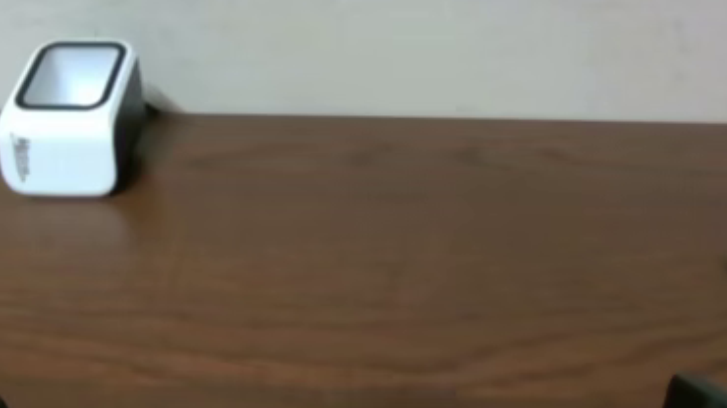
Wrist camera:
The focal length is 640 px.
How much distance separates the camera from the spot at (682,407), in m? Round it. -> Depth: 0.09 m.
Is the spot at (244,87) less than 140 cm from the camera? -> Yes
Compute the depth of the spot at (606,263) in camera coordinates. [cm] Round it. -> It's roughly 42 cm from the lens.
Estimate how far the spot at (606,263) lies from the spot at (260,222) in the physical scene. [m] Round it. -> It's about 0.23 m.
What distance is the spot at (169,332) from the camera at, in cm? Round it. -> Roughly 35 cm from the viewpoint.
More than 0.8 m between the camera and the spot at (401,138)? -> No
